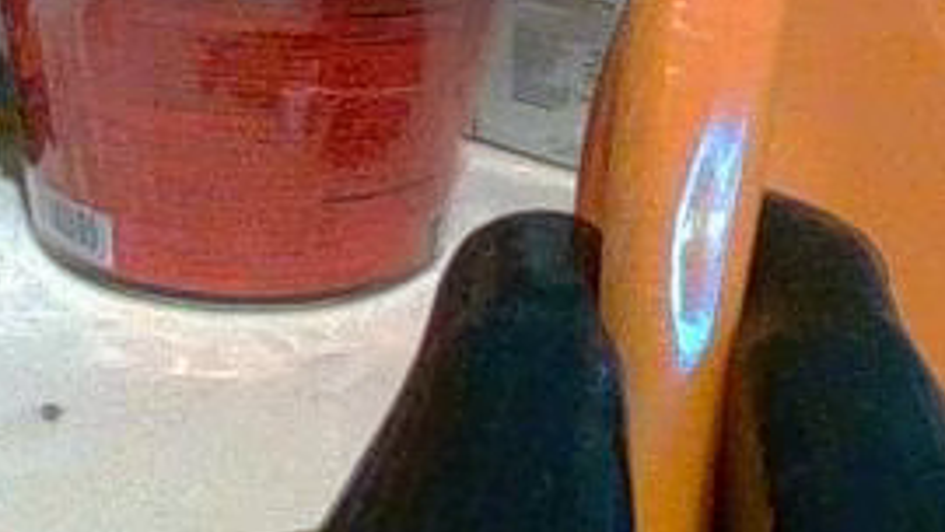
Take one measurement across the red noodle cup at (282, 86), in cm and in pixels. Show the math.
Actual size ≈ 10.2 cm
Endpoints: (15, 81), (473, 90)
Apparent size = √((473 − 15)² + (90 − 81)²) = 458 px
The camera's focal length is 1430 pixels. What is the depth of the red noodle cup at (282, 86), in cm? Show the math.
Distance from the camera = focal length × actual size ÷ apparent size = 1430 × 10.2 ÷ 458 = 31.8 cm
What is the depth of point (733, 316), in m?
0.08
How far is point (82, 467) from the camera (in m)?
0.26
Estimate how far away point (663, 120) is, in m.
0.08
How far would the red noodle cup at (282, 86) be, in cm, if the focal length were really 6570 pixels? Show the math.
Distance from the camera = focal length × actual size ÷ apparent size = 6570 × 10.2 ÷ 458 = 146.3 cm
